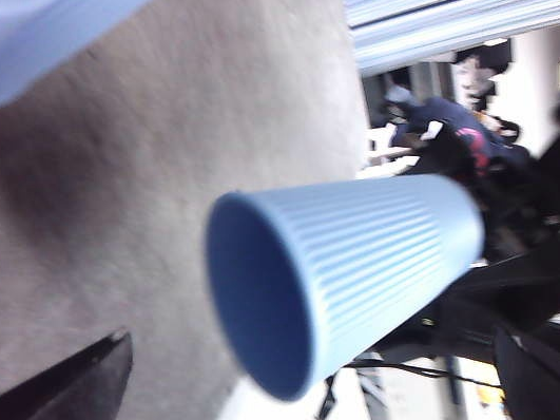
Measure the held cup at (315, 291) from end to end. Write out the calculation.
Real size ≈ 10.4 cm
Edge pixels: (213, 302), (460, 276)
Size in pixels = √((460 − 213)² + (302 − 276)²) = 248 px
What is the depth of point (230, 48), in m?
0.428
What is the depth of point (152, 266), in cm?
29.7
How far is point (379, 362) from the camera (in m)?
0.312
